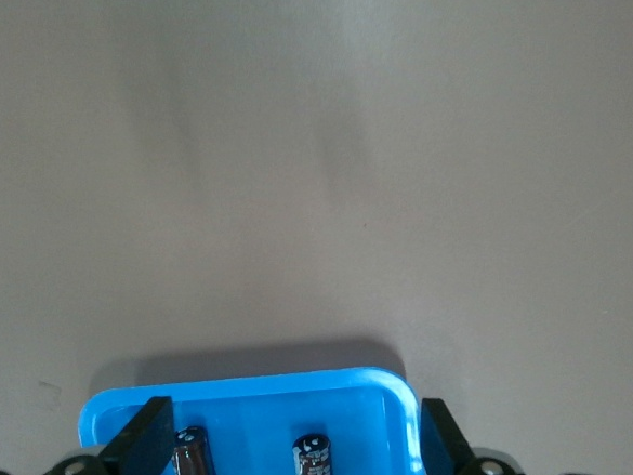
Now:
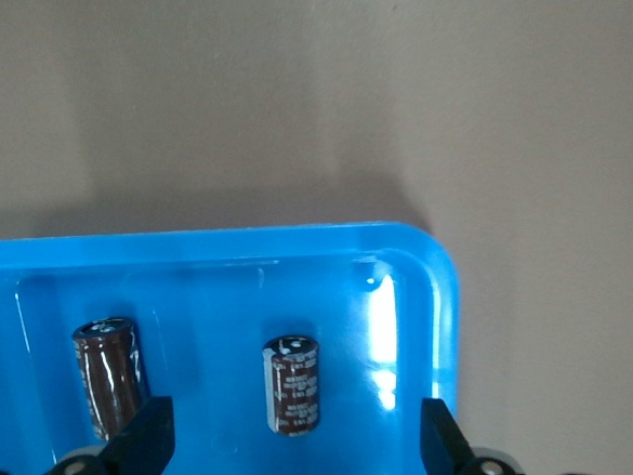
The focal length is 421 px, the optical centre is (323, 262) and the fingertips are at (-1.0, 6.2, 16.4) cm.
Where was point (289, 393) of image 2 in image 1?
out of view
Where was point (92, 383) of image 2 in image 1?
out of view
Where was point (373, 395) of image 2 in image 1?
[370, 474]
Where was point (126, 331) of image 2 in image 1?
[201, 439]
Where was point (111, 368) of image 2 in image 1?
[193, 466]
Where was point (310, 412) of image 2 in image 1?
out of view
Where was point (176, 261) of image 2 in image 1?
[233, 396]
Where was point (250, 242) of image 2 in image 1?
[281, 383]
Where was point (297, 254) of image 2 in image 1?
[310, 389]
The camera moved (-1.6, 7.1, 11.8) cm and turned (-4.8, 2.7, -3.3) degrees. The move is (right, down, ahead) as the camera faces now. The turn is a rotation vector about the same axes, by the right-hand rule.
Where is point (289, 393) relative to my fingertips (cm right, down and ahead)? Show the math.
Match in image 1: out of view, so can't triangulate
Depth by eye ≈ 21.5 cm
Right of the camera = (x - centre x) × depth / focal length = (289 - 323) × 21.5 / 421 = -1.7 cm
Down from the camera = (y - centre y) × depth / focal length = (393 - 262) × 21.5 / 421 = 6.7 cm
Offset = (right, down, depth) - fingertips = (-1.7, 6.7, 21.5) - (-1.0, 6.2, 16.4) = (-0.7, 0.5, 5.1) cm
If I closed now, would that point be between the fingertips? no
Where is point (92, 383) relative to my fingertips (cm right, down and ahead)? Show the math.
Match in image 1: out of view, so can't triangulate
Depth by eye ≈ 21.8 cm
Right of the camera ≈ -12.1 cm
Down from the camera ≈ 6.4 cm
Offset = (right, down, depth) - fingertips = (-12.1, 6.4, 21.8) - (-1.0, 6.2, 16.4) = (-11.1, 0.2, 5.4) cm
If I closed now, would that point be between the fingertips? no
